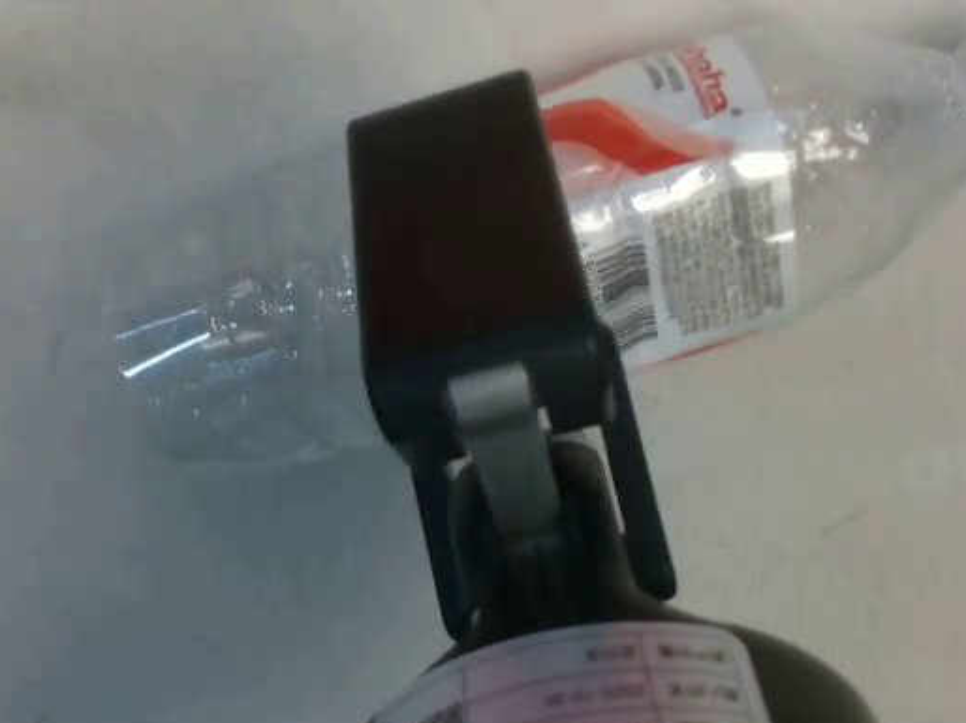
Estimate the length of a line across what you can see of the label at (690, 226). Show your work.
True size ~ 6.5 cm
Opposite edges: (644, 56), (721, 340)
Size in the image = sqrt((721 - 644)**2 + (340 - 56)**2) = 294 px
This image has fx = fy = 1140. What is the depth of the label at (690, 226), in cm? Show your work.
Distance = focal length * true size / size in the image = 1140 * 6.5 / 294 = 25.2 cm
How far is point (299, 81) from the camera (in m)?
0.28
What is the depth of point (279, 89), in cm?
28.0
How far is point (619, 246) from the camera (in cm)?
24.5
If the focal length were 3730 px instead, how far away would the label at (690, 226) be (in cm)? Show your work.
Distance = focal length * true size / size in the image = 3730 * 6.5 / 294 = 82.5 cm
